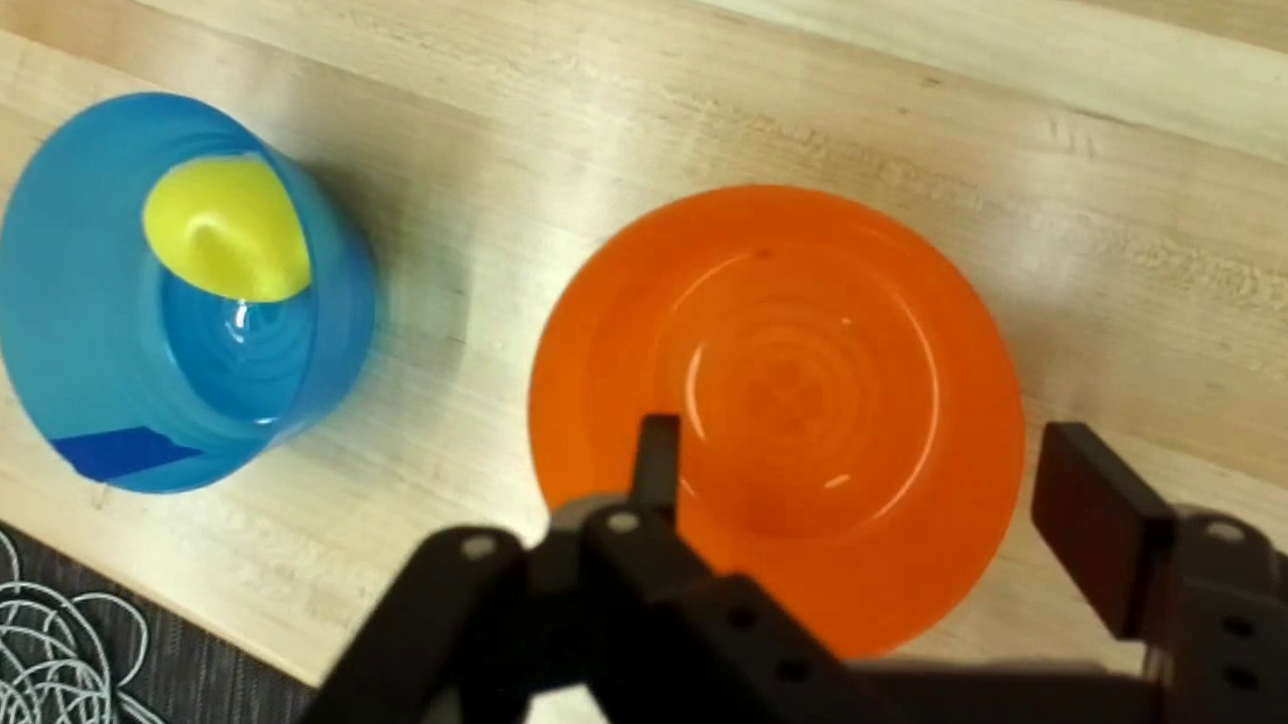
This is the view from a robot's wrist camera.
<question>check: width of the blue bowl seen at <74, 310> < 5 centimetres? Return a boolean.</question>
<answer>false</answer>
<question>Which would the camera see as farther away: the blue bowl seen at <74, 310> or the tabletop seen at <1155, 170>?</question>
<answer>the blue bowl</answer>
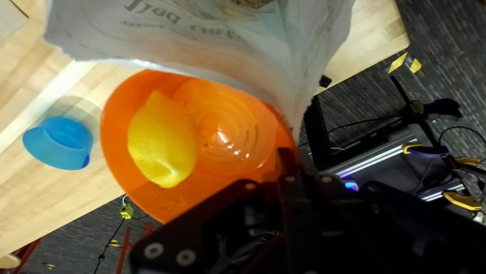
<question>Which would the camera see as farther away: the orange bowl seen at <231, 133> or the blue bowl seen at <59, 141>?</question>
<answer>the blue bowl</answer>
